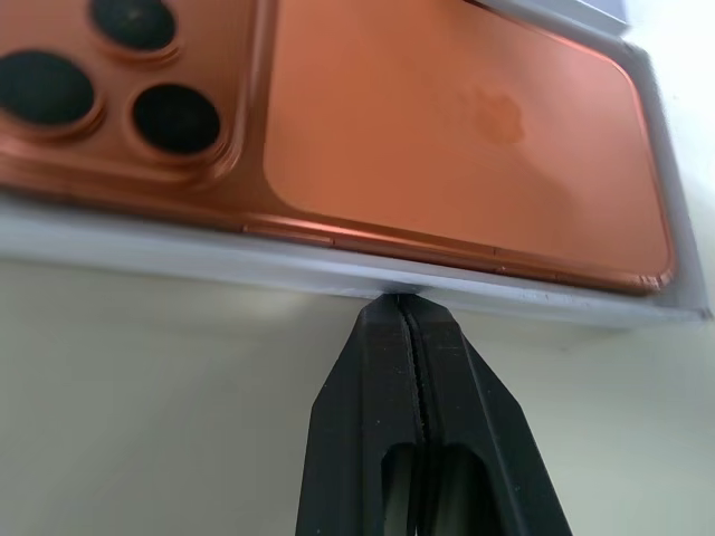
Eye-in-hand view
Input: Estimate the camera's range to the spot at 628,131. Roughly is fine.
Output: about 127 millimeters
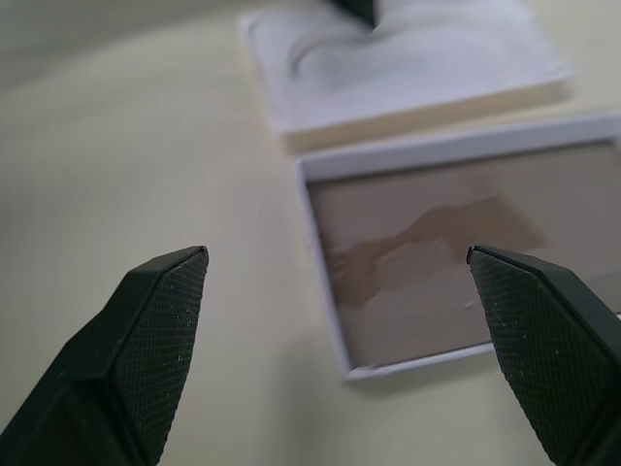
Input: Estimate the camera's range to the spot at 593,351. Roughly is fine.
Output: about 58 millimeters
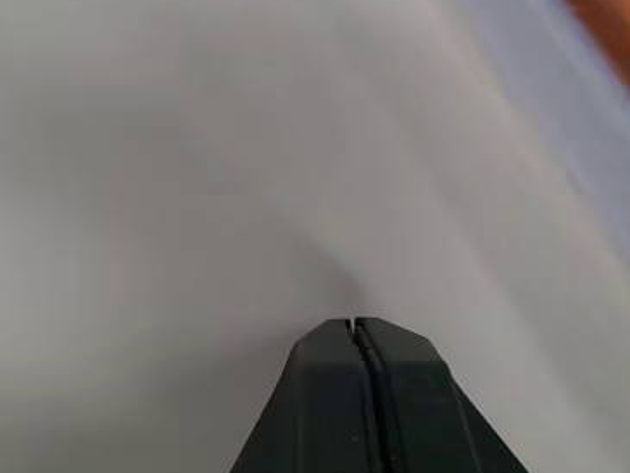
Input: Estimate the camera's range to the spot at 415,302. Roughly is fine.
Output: about 107 millimeters
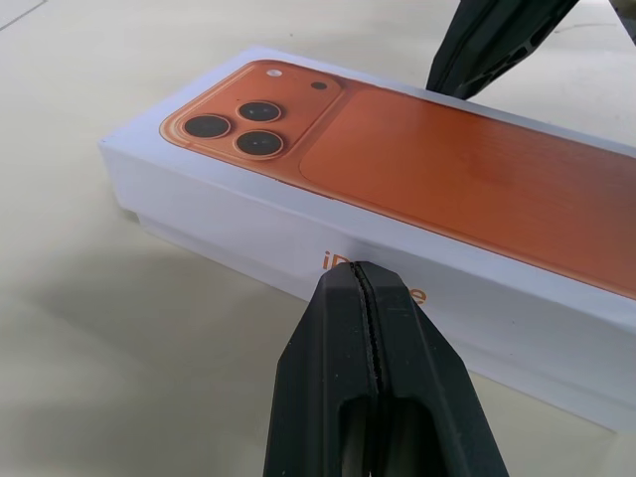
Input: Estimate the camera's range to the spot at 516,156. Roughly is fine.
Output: about 125 millimeters
